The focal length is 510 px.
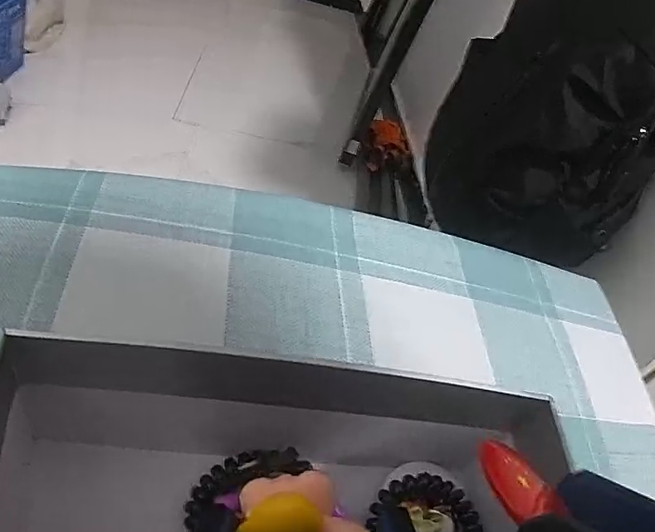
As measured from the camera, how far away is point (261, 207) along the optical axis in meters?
0.29

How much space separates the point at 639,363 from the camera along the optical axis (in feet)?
1.46

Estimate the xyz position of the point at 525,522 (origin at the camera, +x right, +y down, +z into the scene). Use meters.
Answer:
(0.047, 0.056, 0.100)

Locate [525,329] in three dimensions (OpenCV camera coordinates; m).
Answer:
(0.121, 0.034, 0.295)

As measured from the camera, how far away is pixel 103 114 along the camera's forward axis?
1.05 meters

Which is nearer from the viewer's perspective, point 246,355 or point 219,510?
point 219,510

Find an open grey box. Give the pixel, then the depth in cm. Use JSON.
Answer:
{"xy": [271, 373], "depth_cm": 14.3}

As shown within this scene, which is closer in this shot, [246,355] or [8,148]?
[246,355]

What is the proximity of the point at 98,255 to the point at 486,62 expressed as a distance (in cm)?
50.9

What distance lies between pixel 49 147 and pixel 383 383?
3.297 feet

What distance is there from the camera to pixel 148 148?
100.6 cm

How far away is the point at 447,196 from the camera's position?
0.58 meters

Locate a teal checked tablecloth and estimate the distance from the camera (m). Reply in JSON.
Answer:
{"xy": [155, 281], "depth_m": 0.225}

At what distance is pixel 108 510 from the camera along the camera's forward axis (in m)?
0.14

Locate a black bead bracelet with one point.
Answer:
(472, 522)

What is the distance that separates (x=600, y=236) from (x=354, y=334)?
34.8 centimetres

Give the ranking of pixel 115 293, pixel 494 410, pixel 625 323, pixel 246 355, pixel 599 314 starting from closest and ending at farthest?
pixel 246 355, pixel 494 410, pixel 115 293, pixel 599 314, pixel 625 323

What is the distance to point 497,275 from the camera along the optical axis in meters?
0.32

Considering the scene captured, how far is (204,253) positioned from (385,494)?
0.469 feet

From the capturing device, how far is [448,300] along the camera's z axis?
11.26 inches

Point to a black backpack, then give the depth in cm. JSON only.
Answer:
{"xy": [587, 99], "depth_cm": 40.8}
